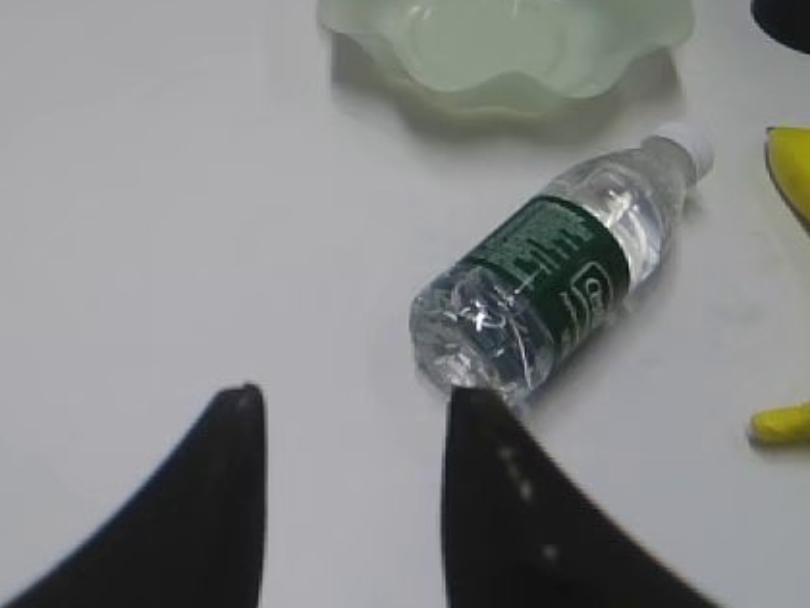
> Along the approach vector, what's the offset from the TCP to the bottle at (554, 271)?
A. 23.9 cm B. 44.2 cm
A
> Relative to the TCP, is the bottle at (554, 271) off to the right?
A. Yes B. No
A
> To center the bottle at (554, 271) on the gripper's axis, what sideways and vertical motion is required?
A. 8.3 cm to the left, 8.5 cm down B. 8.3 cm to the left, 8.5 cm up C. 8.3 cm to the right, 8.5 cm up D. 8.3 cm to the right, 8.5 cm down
D
